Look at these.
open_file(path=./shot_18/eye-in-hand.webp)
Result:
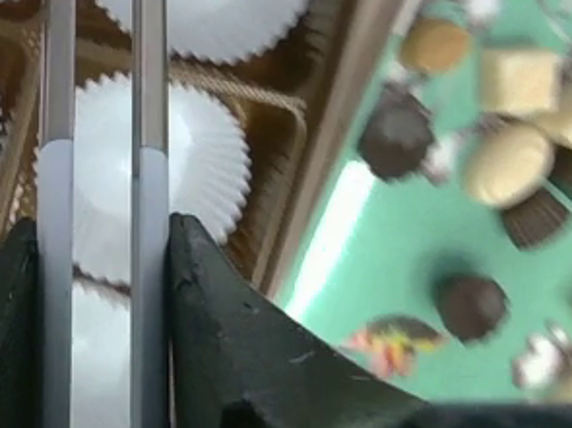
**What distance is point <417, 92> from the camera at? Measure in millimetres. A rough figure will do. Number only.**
354

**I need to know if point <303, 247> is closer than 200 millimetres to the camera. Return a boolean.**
False

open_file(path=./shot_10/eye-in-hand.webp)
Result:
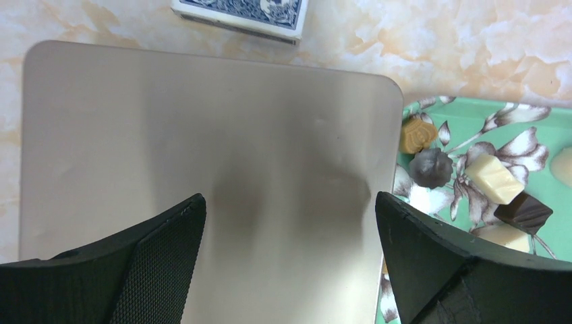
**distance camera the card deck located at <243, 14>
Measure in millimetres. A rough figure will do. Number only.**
195

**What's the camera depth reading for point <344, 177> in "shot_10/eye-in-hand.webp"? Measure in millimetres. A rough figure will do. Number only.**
153

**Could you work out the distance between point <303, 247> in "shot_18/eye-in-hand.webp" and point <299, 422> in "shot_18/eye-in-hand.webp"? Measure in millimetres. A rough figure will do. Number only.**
291

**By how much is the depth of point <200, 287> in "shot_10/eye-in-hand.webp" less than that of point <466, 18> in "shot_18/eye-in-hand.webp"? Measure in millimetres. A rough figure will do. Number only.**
194

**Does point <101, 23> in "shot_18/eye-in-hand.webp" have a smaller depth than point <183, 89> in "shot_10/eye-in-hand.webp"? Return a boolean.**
False

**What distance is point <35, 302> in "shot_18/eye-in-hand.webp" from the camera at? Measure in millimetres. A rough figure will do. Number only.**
119

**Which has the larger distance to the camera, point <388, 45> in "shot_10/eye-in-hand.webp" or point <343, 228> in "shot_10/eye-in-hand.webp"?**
point <388, 45> in "shot_10/eye-in-hand.webp"

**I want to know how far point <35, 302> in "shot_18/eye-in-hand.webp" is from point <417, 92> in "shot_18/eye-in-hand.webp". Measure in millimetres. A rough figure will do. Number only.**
259

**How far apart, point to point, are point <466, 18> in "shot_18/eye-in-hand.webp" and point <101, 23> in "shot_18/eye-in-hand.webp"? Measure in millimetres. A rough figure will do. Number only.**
152

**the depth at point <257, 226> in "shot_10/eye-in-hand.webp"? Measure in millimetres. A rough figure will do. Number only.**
153

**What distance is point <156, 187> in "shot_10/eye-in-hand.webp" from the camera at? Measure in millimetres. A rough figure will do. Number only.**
151

